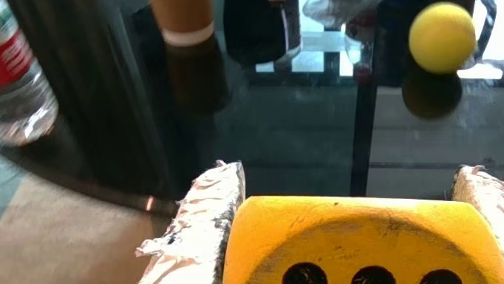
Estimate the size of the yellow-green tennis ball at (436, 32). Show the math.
Real size ≈ 6.4 cm
Opposite edges: (418, 14), (464, 60)
Apparent size = √((464 - 418)² + (60 - 14)²) = 65 px
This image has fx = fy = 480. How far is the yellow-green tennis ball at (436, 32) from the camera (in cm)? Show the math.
Depth = focal length × real size / apparent size = 480 × 6.4 / 65 = 47.3 cm
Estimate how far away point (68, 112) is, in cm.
46.3
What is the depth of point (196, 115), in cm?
45.8
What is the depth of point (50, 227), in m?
0.94
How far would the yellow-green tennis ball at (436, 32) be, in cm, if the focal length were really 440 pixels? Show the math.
Depth = focal length × real size / apparent size = 440 × 6.4 / 65 = 43.3 cm
